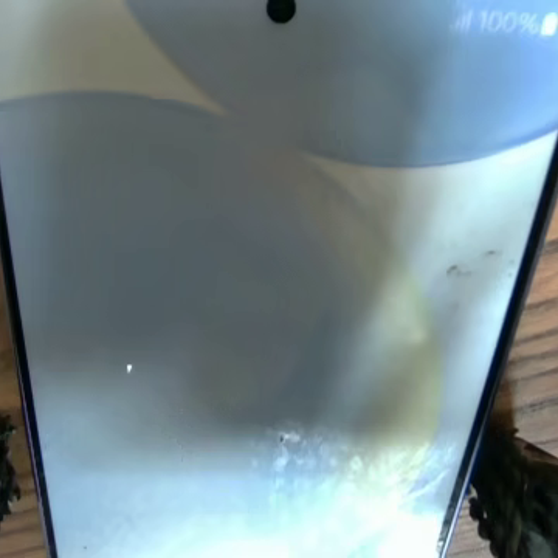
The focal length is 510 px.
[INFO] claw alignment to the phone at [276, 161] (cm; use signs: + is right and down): [0, -6]
